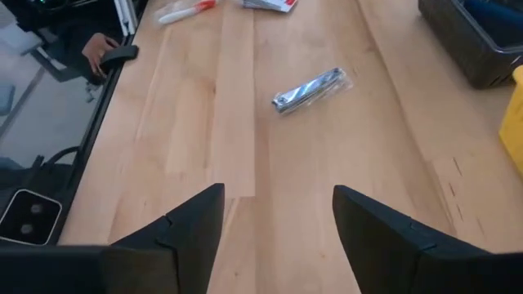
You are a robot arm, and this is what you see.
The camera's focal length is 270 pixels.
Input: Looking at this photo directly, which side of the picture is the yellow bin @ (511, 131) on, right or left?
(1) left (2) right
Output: 2
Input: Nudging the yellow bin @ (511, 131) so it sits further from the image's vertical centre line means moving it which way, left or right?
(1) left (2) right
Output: 2
